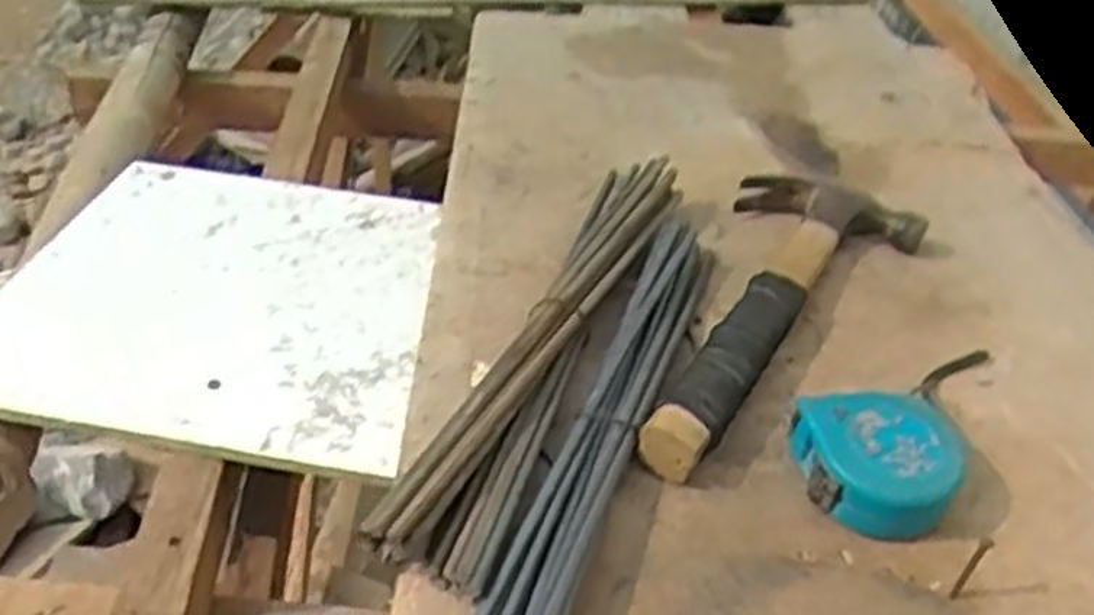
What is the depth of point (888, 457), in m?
0.555
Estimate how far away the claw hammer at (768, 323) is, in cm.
70.8
